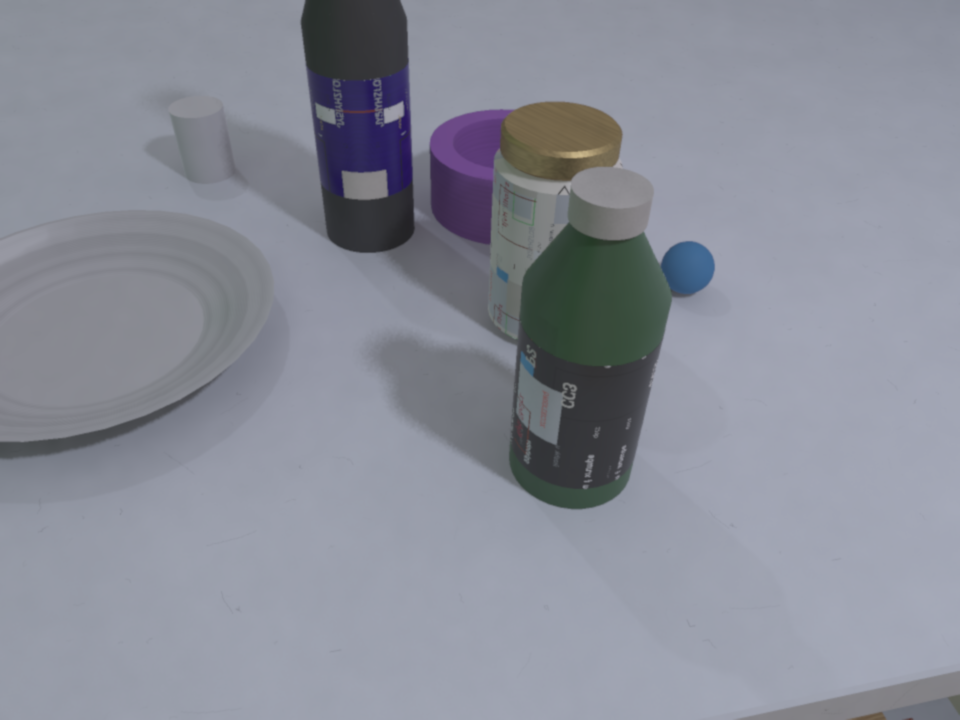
Depth of the ball seen at [688, 267] from the viewer?
A: 1559 mm
B: 252 mm
C: 462 mm
D: 849 mm
Answer: C
From the camera's point of view, is the bottle seen at [588, 345] more than 500 mm away?
A: Yes
B: No
Answer: B
What distance is the plate seen at [120, 317] from the camera at?
A: 448 mm
B: 861 mm
C: 233 mm
Answer: A
Need depth of the spot at pixel [550, 442] from the camera.
A: 619 mm
B: 334 mm
Answer: B
When you look at this picture and think about how far things are from the camera, which would you say is nearer, the spot at pixel [834, 555] or the spot at pixel [951, 267]?
A: the spot at pixel [834, 555]
B: the spot at pixel [951, 267]
Answer: A
Depth reading at the spot at pixel [837, 131]?
A: 1147 mm
B: 664 mm
Answer: B
Is the gap between the camera and the spot at pixel [399, 85] smaller than 800 mm?
A: Yes
B: No
Answer: A
